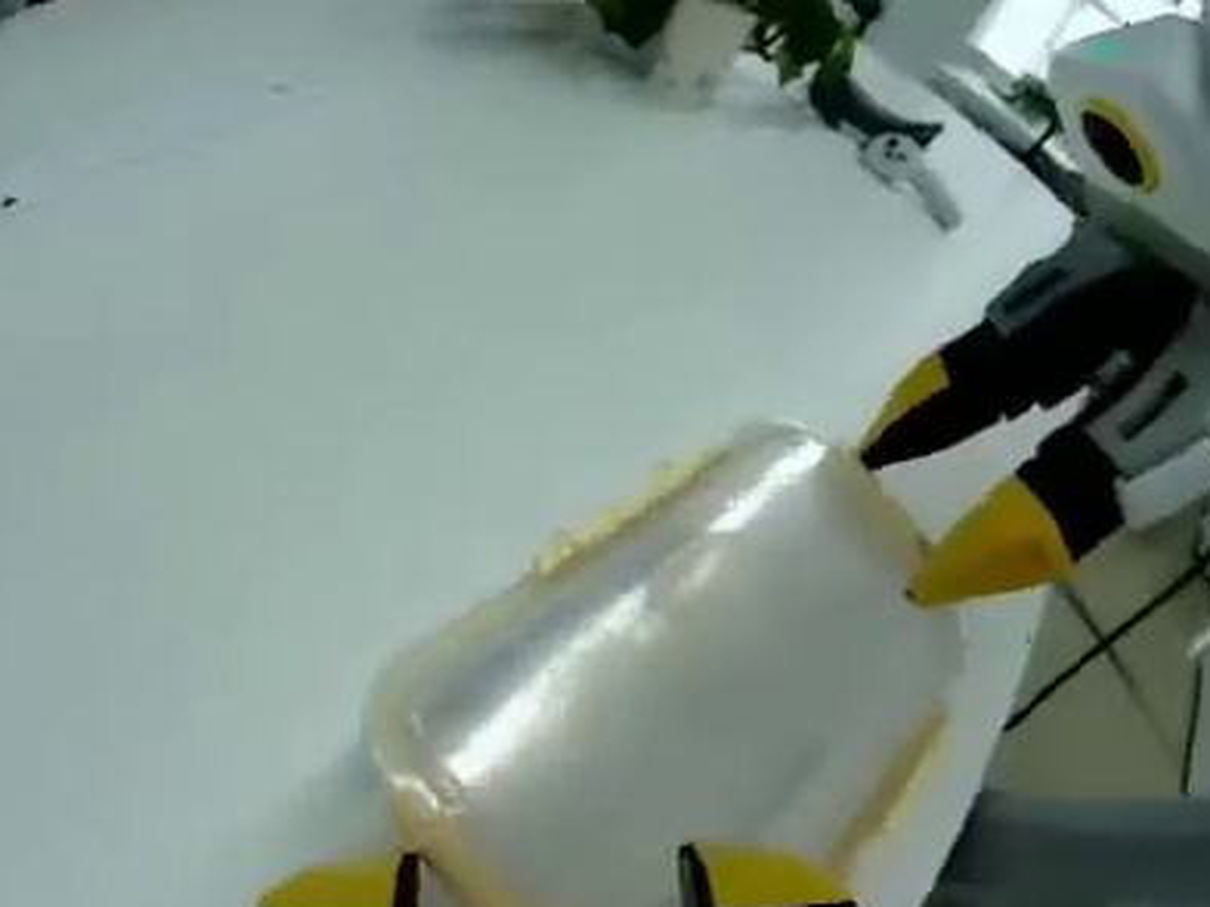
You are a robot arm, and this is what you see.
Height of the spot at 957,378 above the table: 11.8 centimetres
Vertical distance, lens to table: 21.1 centimetres
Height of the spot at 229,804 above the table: 0.0 centimetres
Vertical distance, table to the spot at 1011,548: 12.4 centimetres
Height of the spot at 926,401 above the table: 10.6 centimetres
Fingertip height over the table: 8.1 centimetres
